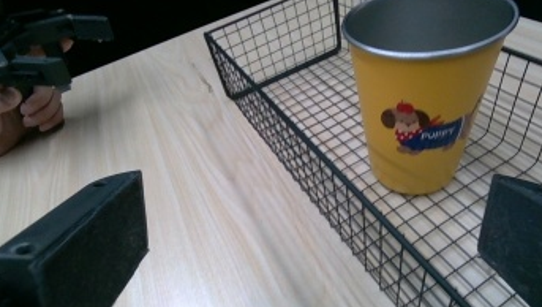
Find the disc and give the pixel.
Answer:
no disc in this image
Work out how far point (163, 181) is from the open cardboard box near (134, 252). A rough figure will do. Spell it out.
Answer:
open cardboard box not found
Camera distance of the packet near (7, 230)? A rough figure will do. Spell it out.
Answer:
not in frame
